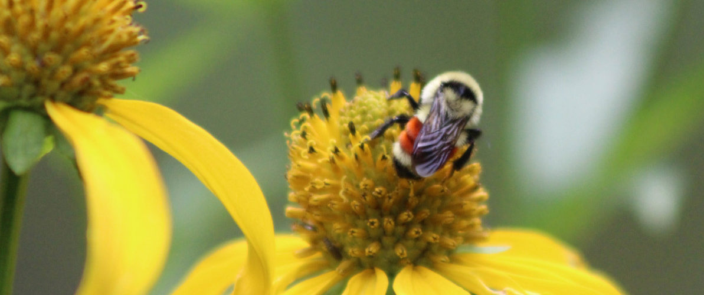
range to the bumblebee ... 10.3 centimeters
